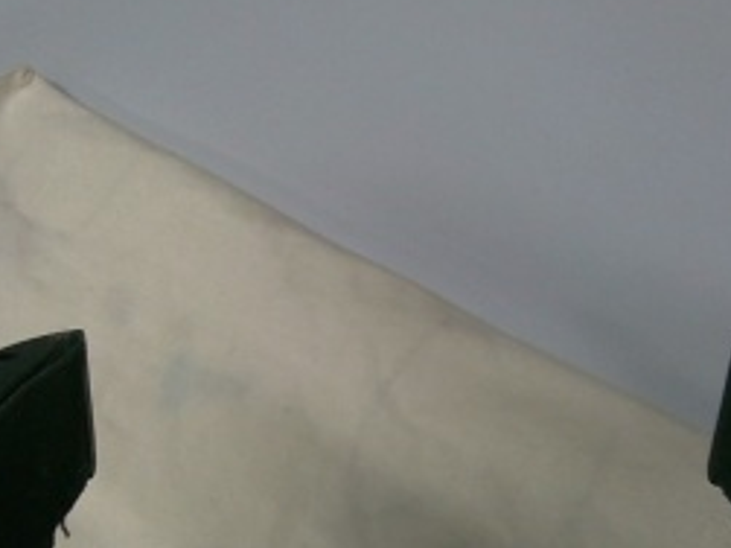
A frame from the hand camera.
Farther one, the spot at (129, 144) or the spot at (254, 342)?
The spot at (129, 144)
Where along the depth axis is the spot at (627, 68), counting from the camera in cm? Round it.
20 cm
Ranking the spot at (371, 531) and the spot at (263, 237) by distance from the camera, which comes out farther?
The spot at (263, 237)
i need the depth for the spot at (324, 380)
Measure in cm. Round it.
16 cm
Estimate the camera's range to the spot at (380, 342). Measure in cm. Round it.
16 cm
